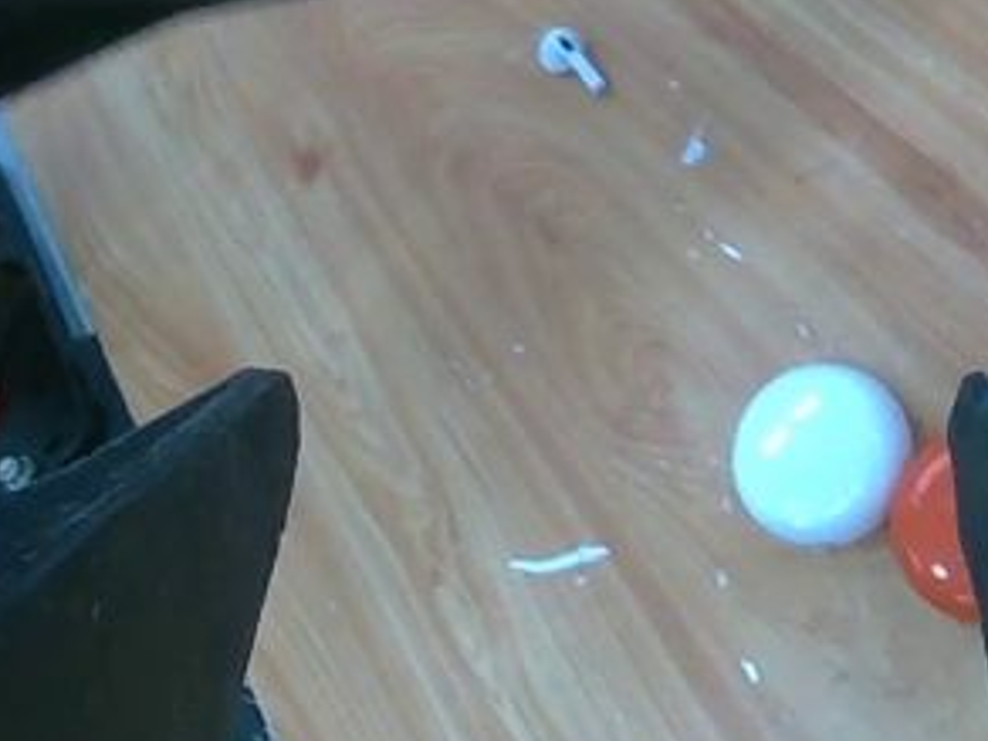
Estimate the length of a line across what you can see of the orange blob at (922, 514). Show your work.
Real size: about 3.7 cm
Edges: (913, 462), (941, 611)
Size in pixels = sqrt((941 - 913)^2 + (611 - 462)^2) = 152 px
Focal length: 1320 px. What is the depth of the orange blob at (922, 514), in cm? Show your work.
Depth = focal length * real size / size in pixels = 1320 * 3.7 / 152 = 32.1 cm
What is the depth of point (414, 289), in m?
0.47
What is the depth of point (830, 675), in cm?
34.0
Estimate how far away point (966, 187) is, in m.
0.38
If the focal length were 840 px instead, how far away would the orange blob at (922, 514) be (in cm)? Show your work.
Depth = focal length * real size / size in pixels = 840 * 3.7 / 152 = 20.4 cm
